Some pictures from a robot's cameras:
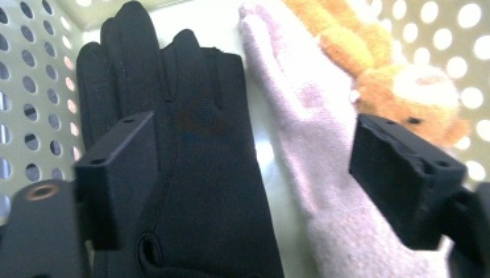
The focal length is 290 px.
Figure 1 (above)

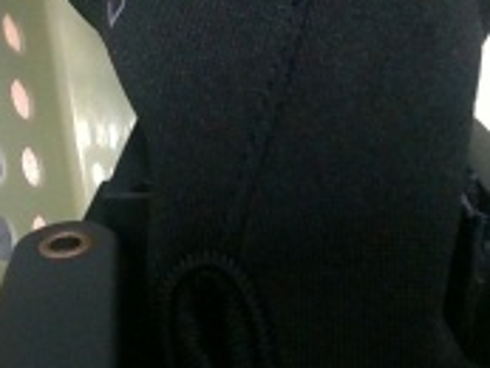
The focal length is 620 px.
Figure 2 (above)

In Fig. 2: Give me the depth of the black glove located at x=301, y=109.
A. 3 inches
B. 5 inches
A. 3 inches
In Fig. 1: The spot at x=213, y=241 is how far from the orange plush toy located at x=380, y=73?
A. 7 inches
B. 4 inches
B. 4 inches
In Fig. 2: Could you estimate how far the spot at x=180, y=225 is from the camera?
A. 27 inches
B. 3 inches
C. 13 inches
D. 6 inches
B. 3 inches
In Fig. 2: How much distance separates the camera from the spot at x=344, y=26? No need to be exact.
3 inches
